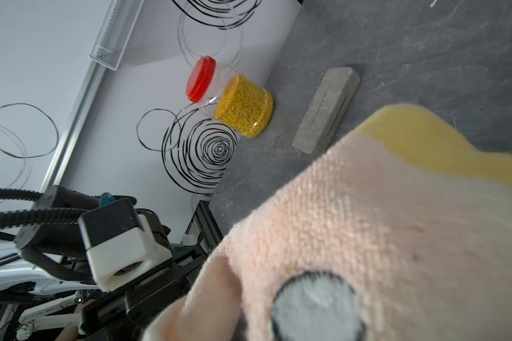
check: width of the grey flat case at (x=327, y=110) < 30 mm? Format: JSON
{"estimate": false}
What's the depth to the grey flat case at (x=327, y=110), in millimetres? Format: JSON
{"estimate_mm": 408}
